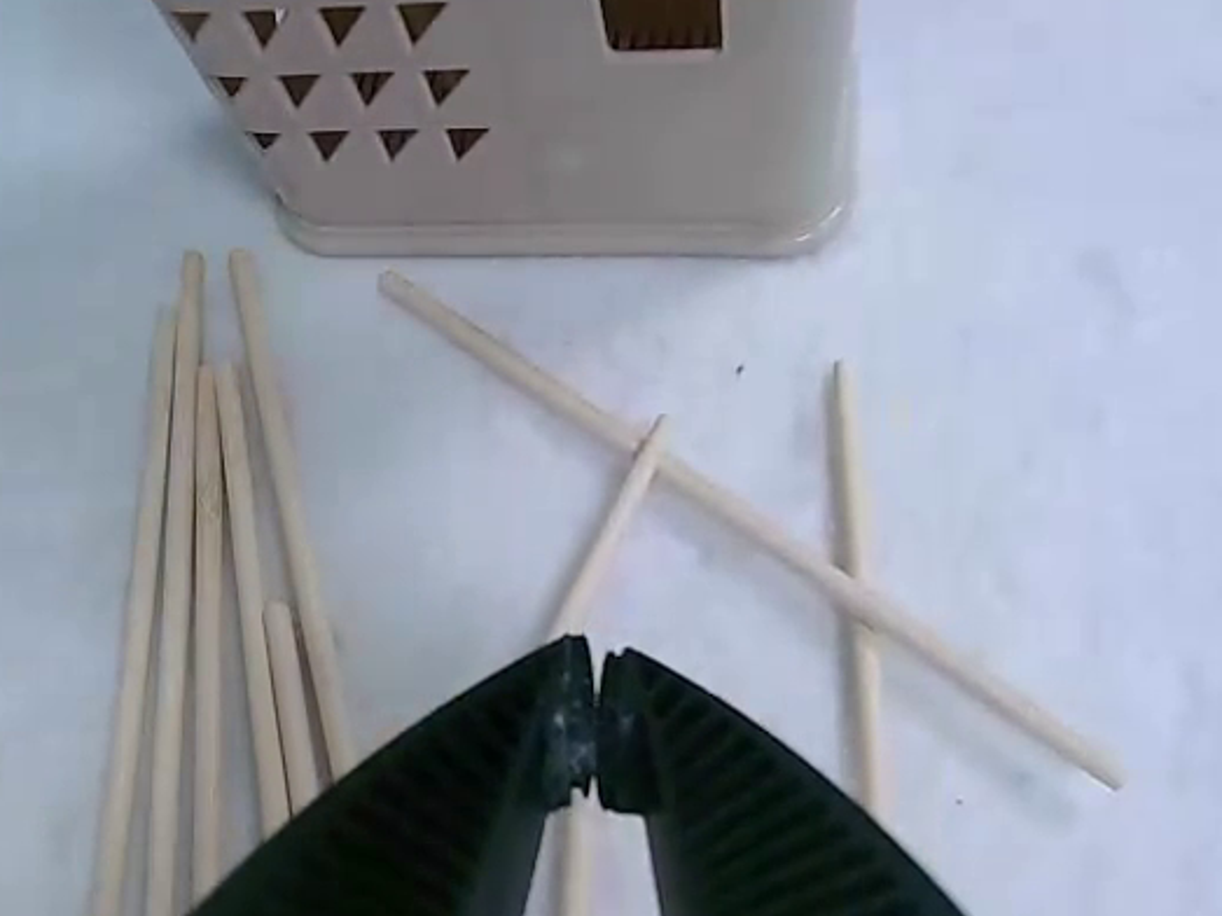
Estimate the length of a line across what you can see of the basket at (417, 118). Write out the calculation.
True size ≈ 13.7 cm
Edge pixels: (232, 119), (853, 119)
Size in the image = 853 - 232 = 621 px
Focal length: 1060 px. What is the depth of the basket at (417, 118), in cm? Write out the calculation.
Distance from the camera = focal length × true size / size in the image = 1060 × 13.7 / 621 = 23.4 cm
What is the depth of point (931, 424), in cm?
23.1
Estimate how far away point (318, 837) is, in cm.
9.9
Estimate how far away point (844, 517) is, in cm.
22.4
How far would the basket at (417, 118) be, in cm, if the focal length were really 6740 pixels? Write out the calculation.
Distance from the camera = focal length × true size / size in the image = 6740 × 13.7 / 621 = 148.7 cm
